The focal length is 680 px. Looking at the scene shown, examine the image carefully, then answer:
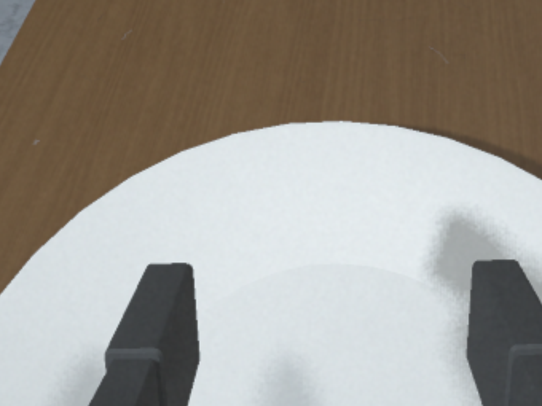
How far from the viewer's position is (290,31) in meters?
0.33

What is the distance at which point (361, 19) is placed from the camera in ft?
1.07

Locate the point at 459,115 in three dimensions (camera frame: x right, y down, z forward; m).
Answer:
(0.084, -0.039, 0.294)

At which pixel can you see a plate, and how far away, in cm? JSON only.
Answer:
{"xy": [333, 327], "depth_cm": 24.2}

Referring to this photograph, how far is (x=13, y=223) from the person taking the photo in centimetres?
27.5

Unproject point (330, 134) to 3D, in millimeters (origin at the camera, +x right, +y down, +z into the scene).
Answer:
(23, -27, 262)

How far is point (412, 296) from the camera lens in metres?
0.25

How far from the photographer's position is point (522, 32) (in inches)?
12.55

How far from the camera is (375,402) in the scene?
228mm

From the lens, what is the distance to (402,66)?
0.31 m

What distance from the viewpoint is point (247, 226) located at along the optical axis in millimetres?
257
